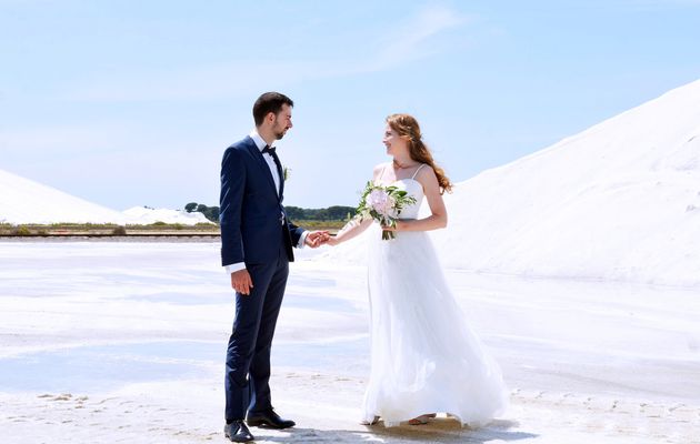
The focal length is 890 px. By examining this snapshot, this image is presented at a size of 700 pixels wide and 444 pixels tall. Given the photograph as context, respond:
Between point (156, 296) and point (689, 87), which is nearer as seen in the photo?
point (156, 296)

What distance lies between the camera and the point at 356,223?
21.0 feet

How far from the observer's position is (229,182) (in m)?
5.66

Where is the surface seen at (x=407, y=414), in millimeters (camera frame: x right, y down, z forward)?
(375, 1265, 5863)

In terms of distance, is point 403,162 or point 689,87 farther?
point 689,87

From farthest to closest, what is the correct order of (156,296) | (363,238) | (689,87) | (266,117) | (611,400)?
(689,87)
(363,238)
(156,296)
(611,400)
(266,117)

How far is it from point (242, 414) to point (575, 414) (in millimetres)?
2473

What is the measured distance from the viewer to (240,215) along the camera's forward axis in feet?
18.6

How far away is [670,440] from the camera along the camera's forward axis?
569cm

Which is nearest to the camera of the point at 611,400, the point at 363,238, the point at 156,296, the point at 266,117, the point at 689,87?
the point at 266,117

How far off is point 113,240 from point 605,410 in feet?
138

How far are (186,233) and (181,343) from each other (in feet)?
152

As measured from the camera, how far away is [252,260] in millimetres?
5734

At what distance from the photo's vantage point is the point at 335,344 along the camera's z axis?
1024cm

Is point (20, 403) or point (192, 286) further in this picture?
point (192, 286)

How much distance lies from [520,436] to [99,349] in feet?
18.0

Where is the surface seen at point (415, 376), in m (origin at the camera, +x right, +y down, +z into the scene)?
(0.43, 1.03, 5.94)

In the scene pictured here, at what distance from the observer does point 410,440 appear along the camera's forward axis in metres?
5.66

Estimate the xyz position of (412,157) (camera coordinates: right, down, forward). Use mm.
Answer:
(439, -454, 6242)

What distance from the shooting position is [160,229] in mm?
70500

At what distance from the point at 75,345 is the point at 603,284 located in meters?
12.5

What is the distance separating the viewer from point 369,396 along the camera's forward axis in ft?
19.7

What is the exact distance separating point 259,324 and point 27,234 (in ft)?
160
